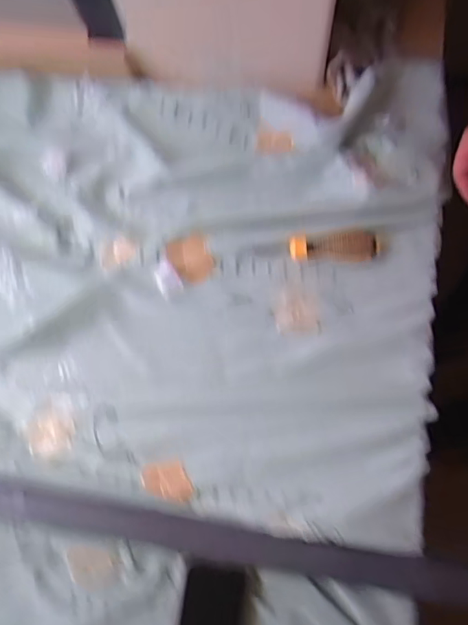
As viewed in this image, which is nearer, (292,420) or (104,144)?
(292,420)

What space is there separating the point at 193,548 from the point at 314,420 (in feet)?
0.65

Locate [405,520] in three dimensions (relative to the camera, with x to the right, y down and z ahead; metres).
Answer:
(0.191, 0.231, 0.584)

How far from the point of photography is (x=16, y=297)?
65.4 cm

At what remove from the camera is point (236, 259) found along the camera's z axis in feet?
2.15

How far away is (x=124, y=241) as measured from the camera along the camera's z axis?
66.6 centimetres

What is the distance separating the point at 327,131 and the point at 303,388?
0.32 metres

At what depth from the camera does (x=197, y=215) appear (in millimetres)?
656

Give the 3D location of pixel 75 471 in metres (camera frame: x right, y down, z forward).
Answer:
(-0.187, 0.188, 0.620)

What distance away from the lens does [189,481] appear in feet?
2.01

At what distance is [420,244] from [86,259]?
0.42m

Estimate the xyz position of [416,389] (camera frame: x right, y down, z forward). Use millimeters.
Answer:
(215, 90, 619)

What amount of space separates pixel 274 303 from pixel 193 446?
0.20 metres

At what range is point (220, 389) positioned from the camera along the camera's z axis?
631mm

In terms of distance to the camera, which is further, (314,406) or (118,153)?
(118,153)

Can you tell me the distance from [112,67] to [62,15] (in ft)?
0.27

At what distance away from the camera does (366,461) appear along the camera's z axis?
0.60m

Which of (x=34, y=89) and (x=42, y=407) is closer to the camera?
(x=42, y=407)

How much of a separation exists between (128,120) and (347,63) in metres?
0.29

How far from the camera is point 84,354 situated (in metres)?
0.64

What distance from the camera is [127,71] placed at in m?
0.69
